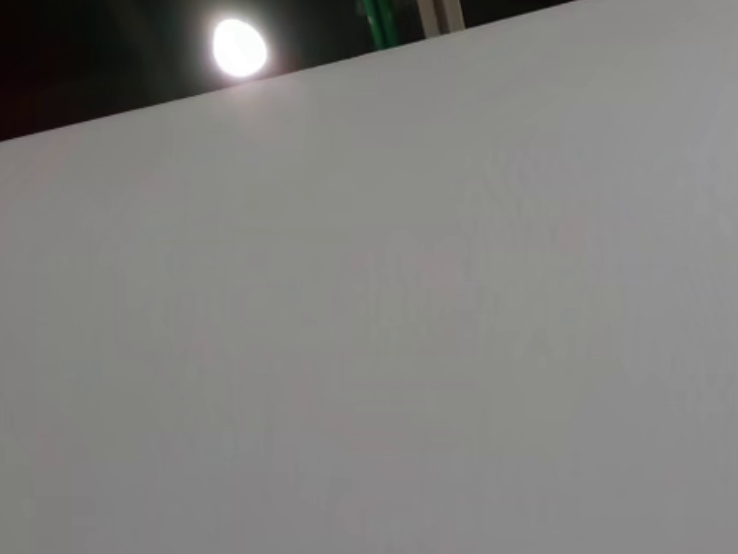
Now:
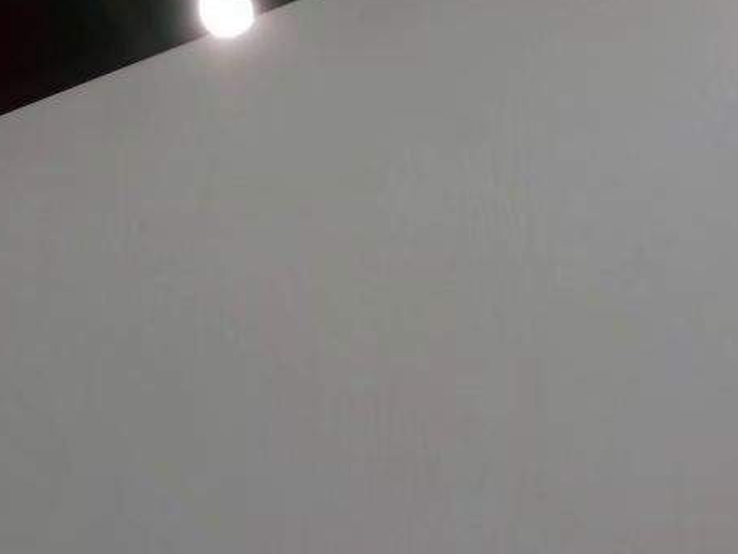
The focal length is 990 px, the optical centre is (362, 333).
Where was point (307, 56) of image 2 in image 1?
[309, 125]
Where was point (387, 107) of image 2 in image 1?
[378, 187]
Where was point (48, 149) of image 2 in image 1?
[46, 182]
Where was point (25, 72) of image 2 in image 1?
[34, 85]
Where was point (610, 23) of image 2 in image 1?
[598, 136]
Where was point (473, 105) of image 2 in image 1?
[459, 198]
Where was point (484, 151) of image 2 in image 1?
[464, 245]
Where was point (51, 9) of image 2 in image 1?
[69, 27]
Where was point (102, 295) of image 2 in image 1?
[79, 337]
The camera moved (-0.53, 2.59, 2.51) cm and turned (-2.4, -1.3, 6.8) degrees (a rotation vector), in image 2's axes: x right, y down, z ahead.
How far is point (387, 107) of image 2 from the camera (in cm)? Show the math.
Match in image 1: (378, 187)
Lens distortion: small
Corrected for the turn = (378, 187) rotated by (2.4, 1.3, -6.8) degrees = (381, 142)
Disparity in y = 142 - 107 = 35 px
Pixels from centre = 142 - 333 = -191 px
Depth = (focal length * move down - pixels from centre * move ahead) / disparity = (990 * 2.59 - (-191) * 2.51) / 35 = (2564.1 - (-479.41)) / 35 = 3043.51 / 35 = 87.0 cm
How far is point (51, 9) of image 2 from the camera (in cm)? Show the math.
Match in image 1: (69, 27)
Lens distortion: small
Corrected for the turn = (69, 27) rotated by (2.4, 1.3, -6.8) degrees = (53, 19)
Disparity in y = 19 - 9 = 10 px
Pixels from centre = 19 - 333 = -314 px
Depth = (focal length * move down - pixels from centre * move ahead) / disparity = (990 * 2.59 - (-314) * 2.51) / 10 = (2564.1 - (-788.14)) / 10 = 3352.24 / 10 = 335.2 cm
